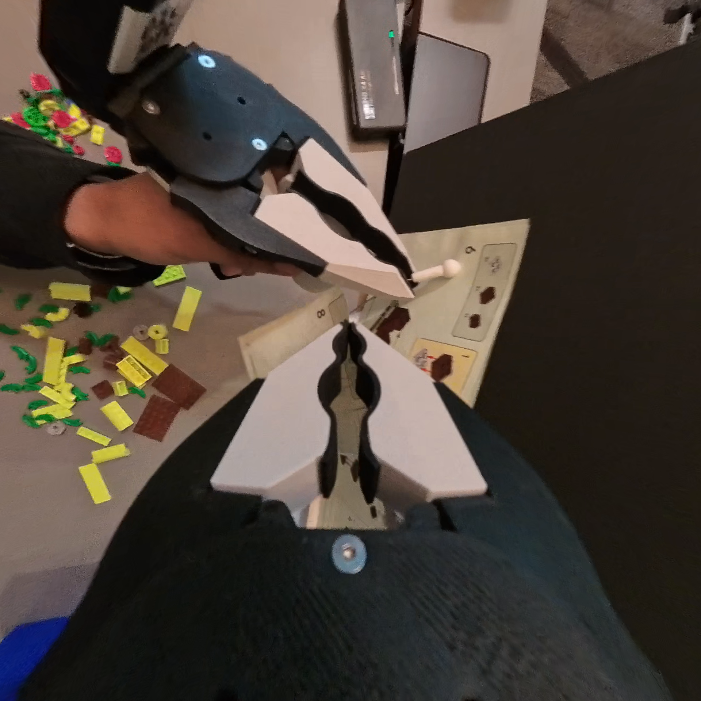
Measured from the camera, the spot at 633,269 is 10 centimetres away.
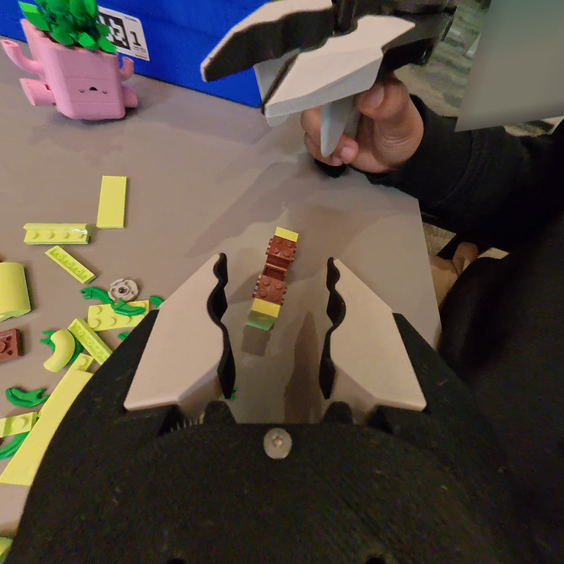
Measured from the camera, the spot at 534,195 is 26 centimetres away.
